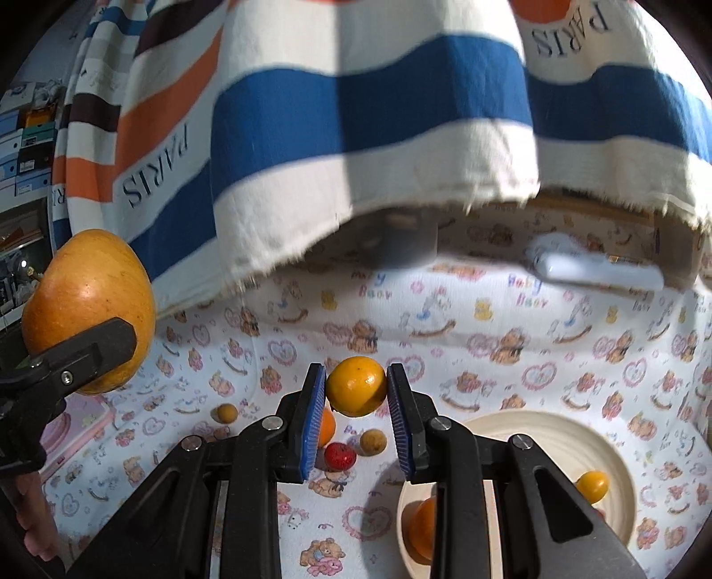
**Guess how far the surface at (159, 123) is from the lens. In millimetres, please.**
187 millimetres

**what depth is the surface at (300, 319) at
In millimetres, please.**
258 millimetres

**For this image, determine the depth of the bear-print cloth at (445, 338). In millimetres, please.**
222 millimetres

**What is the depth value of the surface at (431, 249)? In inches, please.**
9.3 inches

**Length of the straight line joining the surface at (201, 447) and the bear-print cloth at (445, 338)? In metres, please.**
0.200 metres

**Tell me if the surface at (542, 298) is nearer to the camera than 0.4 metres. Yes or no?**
Yes

